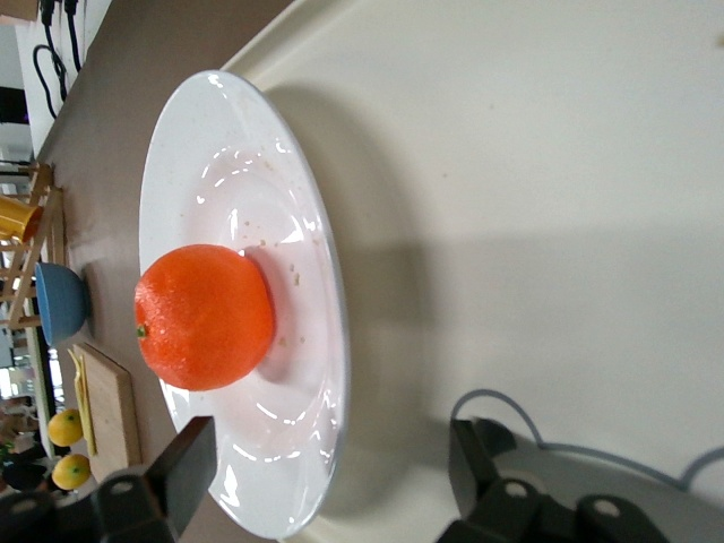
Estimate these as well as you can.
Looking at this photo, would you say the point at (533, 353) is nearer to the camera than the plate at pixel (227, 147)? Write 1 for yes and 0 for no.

1

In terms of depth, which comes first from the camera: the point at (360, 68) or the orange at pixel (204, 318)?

the point at (360, 68)

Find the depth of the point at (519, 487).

106 millimeters

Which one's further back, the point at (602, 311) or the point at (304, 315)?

the point at (304, 315)

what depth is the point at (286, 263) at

206 millimeters

